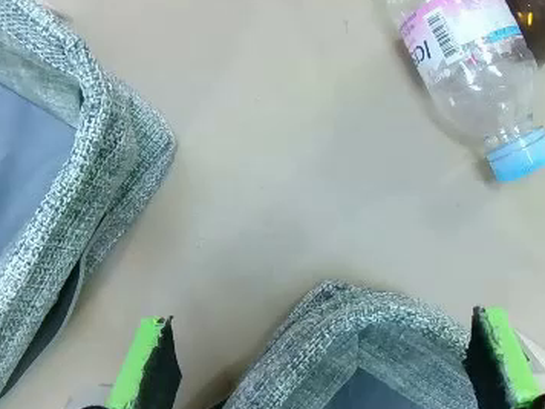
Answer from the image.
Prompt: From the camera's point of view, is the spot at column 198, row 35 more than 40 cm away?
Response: nope

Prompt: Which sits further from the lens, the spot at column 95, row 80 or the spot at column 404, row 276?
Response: the spot at column 404, row 276

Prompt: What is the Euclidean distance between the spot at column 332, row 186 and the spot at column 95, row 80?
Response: 14.5 cm

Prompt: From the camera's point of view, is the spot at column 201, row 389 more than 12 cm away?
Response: yep

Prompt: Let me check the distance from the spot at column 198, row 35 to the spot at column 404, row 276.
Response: 16.2 cm

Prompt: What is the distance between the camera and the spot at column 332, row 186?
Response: 27.2 cm

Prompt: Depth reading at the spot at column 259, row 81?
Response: 27.4 cm

